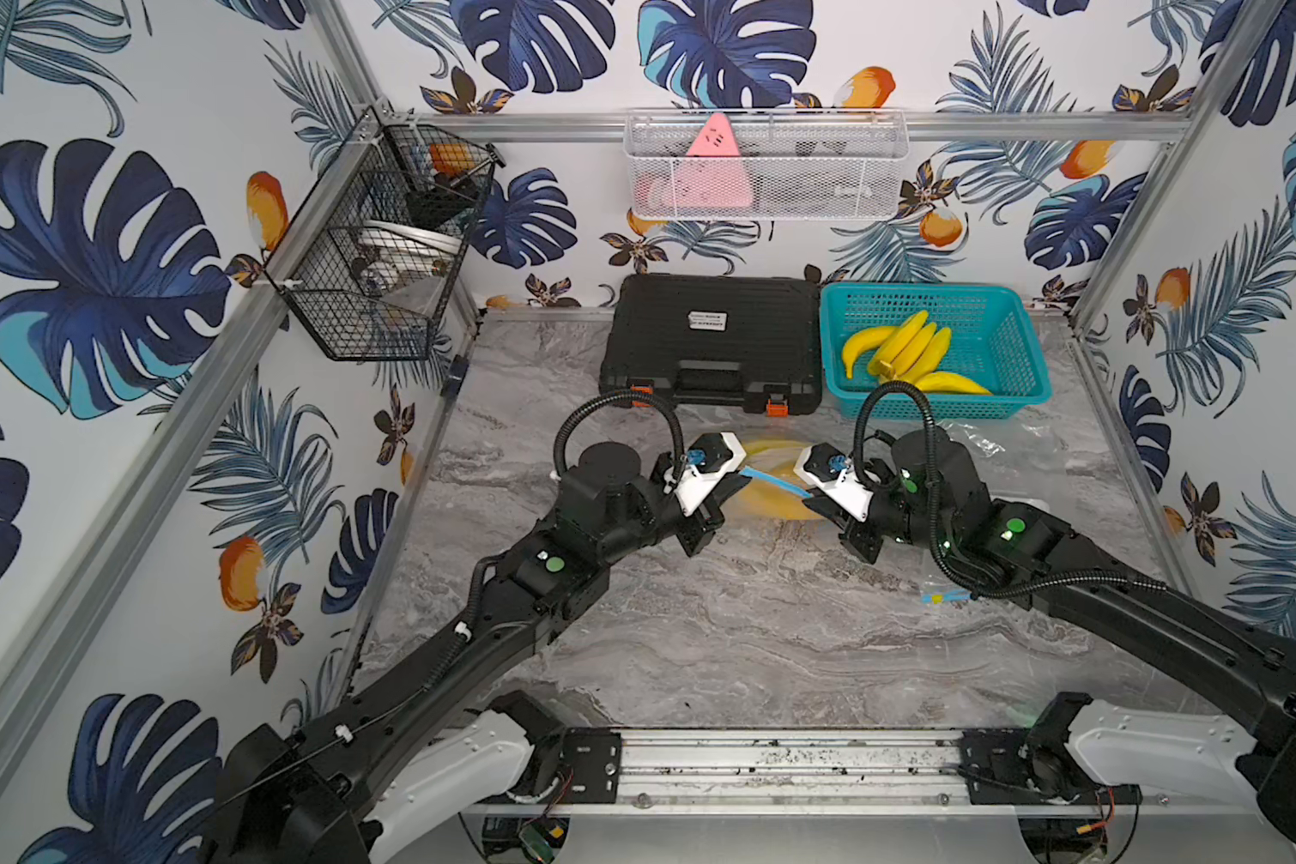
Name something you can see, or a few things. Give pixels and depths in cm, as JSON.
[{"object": "aluminium front rail", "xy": [674, 772], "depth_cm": 77.2}, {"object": "black plastic tool case", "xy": [700, 341], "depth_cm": 110.0}]
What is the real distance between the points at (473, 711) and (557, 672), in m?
0.356
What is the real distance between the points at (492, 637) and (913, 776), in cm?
55.1
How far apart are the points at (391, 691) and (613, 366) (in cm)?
65.3
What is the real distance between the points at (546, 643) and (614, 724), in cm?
31.2
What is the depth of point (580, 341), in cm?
120.2
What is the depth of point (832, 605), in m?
0.887
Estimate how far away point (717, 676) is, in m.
0.830
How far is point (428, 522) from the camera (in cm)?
98.3
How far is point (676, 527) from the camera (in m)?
0.661
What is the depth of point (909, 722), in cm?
79.9
